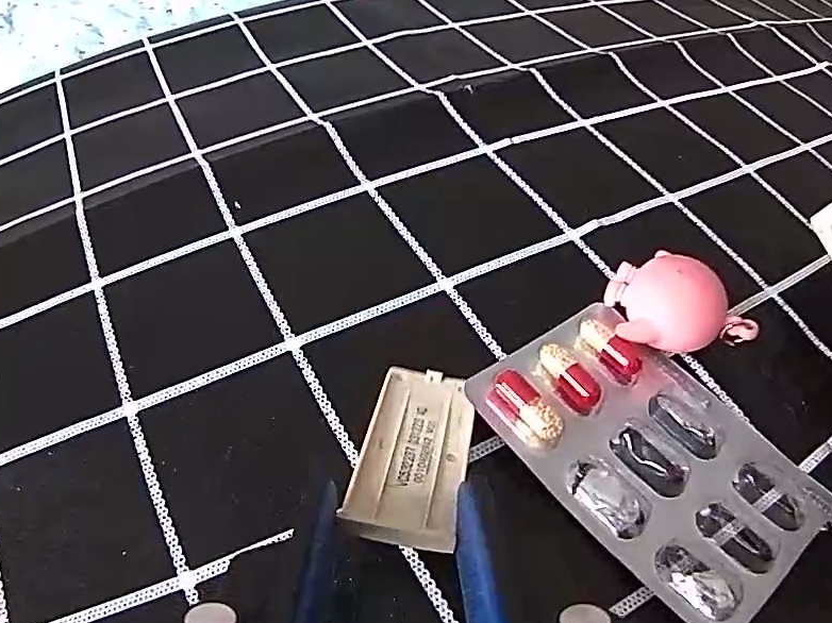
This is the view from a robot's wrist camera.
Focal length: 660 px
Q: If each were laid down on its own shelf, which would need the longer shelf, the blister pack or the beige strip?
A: the blister pack
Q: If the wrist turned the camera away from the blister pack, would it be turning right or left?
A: left
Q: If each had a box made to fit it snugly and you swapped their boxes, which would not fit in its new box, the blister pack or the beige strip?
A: the blister pack
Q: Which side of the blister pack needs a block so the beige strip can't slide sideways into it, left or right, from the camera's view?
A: left
